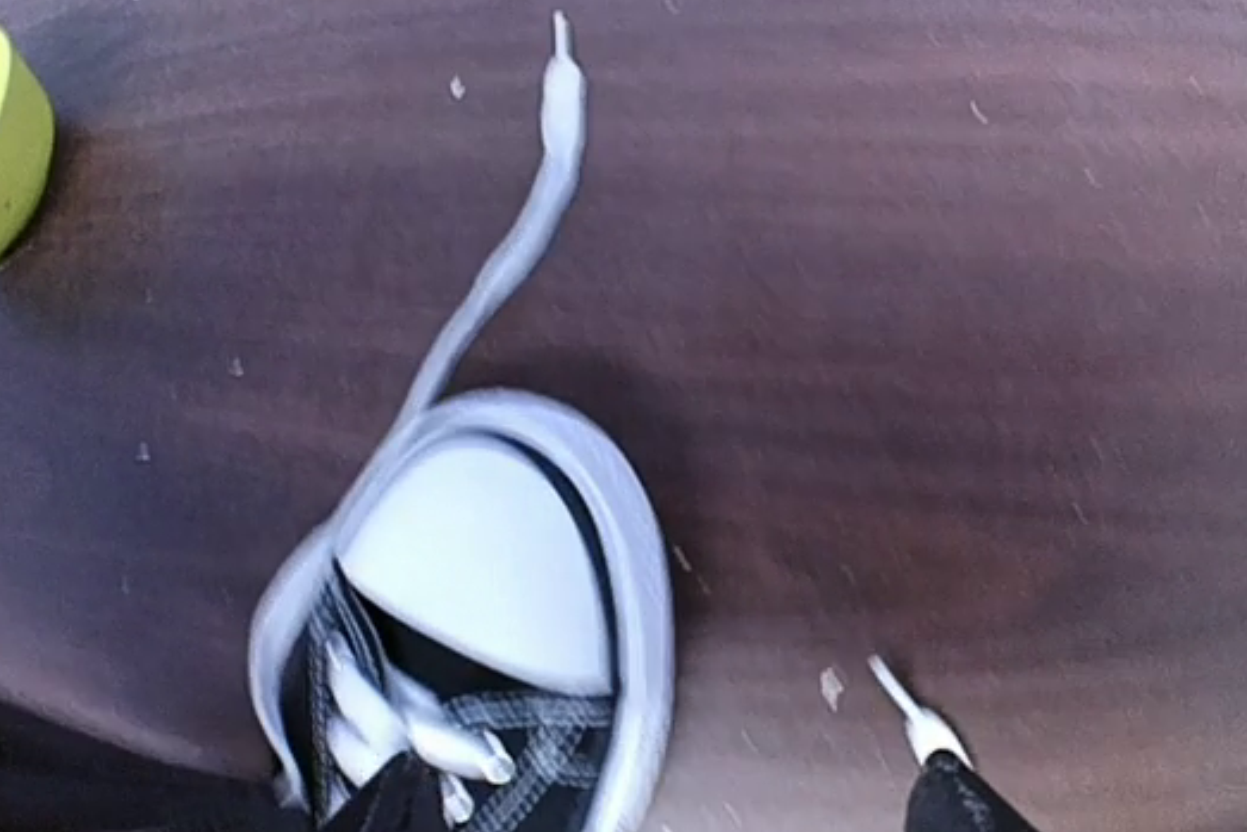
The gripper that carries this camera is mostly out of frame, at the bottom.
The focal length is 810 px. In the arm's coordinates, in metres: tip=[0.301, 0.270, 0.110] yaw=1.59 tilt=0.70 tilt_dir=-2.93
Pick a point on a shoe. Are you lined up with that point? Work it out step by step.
Shoe: pixel (473, 621)
Going straight down, the gripper lands at: (738, 698)
Error right in the picture ≈ -0.053 m
Error up in the picture ≈ 0.021 m
Picture right, in the arm's axes = (cos(yaw), sin(yaw)) = (cos(1.59), sin(1.59)) = (-0.019, 1.000)
Picture up, in the arm's axes = (-sin(yaw), cos(yaw)) = (-1.000, -0.019)
Move = error right · picture right + error up · picture up = -0.053 · (-0.019, 1.000) + 0.021 · (-1.000, -0.019) = (-0.020, -0.053) m
Target = tip + move = (0.301, 0.270) + (-0.020, -0.053) = (0.281, 0.217) m
Length of the move = √((-0.020)² + (-0.053)²) = 0.057 m
Lined up (within 0.02 m)? 0.057 ≥ 0.02, so no
